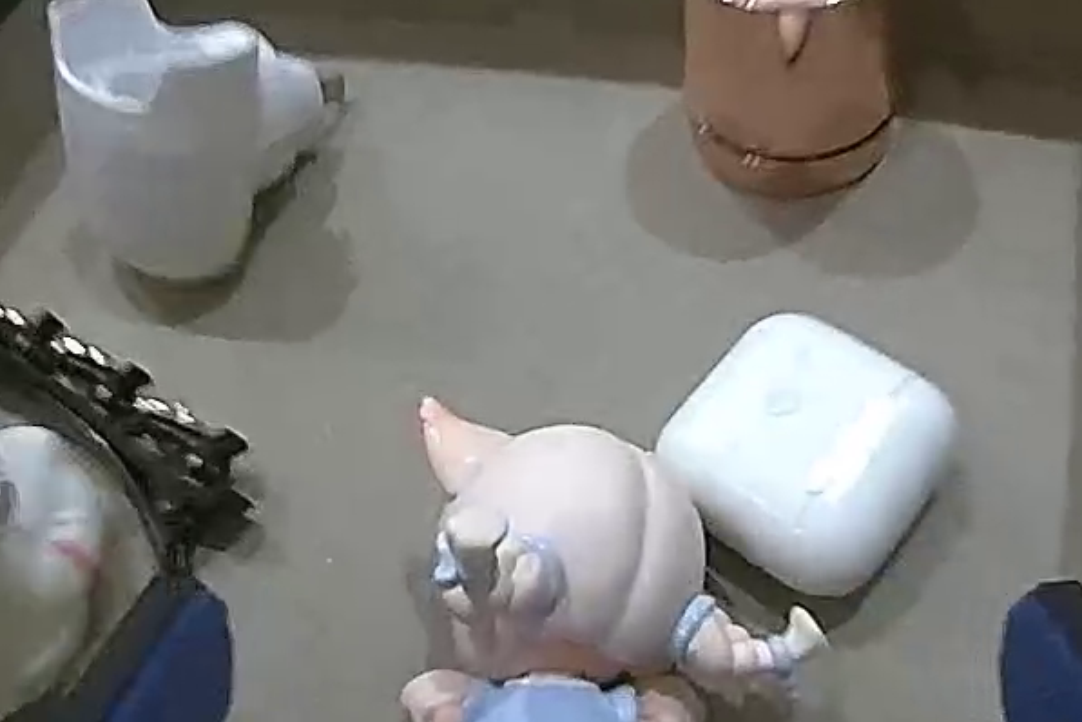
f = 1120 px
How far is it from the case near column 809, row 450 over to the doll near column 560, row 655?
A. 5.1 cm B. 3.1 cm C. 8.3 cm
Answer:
A.
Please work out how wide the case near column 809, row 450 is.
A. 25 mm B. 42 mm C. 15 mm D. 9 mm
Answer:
B.
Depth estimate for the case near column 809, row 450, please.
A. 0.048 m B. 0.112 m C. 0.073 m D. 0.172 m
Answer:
D.
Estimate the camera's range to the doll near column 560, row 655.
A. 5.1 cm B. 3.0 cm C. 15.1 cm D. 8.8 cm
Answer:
C.
